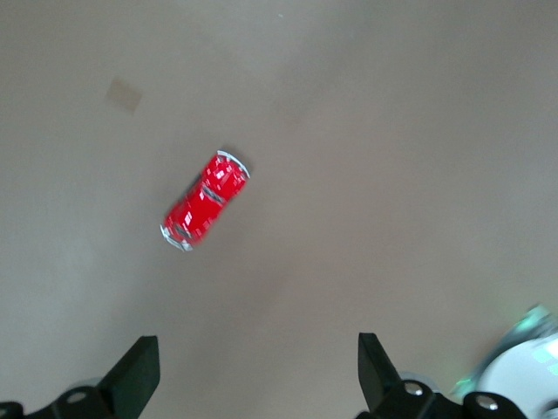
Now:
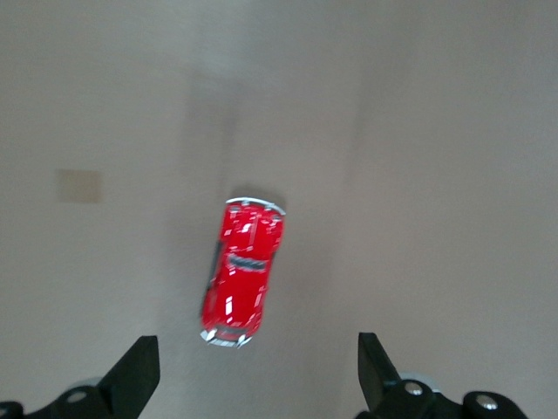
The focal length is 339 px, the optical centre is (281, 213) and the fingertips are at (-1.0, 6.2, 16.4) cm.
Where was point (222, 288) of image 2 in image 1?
[189, 204]
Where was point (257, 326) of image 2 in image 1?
[199, 242]
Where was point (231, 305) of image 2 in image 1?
[191, 218]
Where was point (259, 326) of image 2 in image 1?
[200, 243]
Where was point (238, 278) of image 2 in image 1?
[203, 201]
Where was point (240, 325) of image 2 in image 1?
[191, 234]
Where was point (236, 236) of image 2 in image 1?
[213, 176]
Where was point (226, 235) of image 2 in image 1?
[207, 173]
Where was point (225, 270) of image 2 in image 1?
[197, 192]
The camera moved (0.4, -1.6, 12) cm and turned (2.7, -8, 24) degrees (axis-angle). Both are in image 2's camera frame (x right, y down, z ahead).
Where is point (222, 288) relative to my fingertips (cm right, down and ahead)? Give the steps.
Same point in image 1: (189, 204)
Lens distortion: small
Corrected for the turn = (189, 204) rotated by (-2.7, 8, -24) degrees = (244, 247)
Shift in y = 247 − 288 = -41 px
Pixels from centre = 247 − 213 = 34 px
Depth = (focal length × move down − pixels from centre × move ahead) / shift = (339 × (-1.6) − 34 × 12) / (-41) = (-542.4 − 408) / (-41) = -950.4 / (-41) = 23.2 cm
Right of the camera = (x − centre x) × depth / focal length = (222 − 281) × 23.2 / 339 = -4.0 cm
Down from the camera = (y − centre y) × depth / focal length = (288 − 213) × 23.2 / 339 = 5.1 cm
From the fingertips = (right, down, depth) − fingertips = (-4.0, 5.1, 23.2) − (-1.0, 6.2, 16.4) = (-3.0, -1.1, 6.8) cm
Between the fingers? no
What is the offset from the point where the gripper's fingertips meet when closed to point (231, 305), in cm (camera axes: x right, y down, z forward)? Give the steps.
Same point in image 1: (191, 218)
Lens distortion: small
Corrected for the turn = (191, 218) rotated by (-2.7, 8, -24) degrees = (251, 259)
Shift in y = 259 − 305 = -46 px
Pixels from centre = 259 − 213 = 46 px
Depth = (focal length × move down − pixels from centre × move ahead) / shift = (339 × (-1.6) − 46 × 12) / (-46) = (-542.4 − 552) / (-46) = -1094.4 / (-46) = 23.8 cm
Right of the camera = (x − centre x) × depth / focal length = (231 − 281) × 23.8 / 339 = -3.5 cm
Down from the camera = (y − centre y) × depth / focal length = (305 − 213) × 23.8 / 339 = 6.5 cm
From the fingertips = (right, down, depth) − fingertips = (-3.5, 6.5, 23.8) − (-1.0, 6.2, 16.4) = (-2.5, 0.3, 7.4) cm
Between the fingers? no
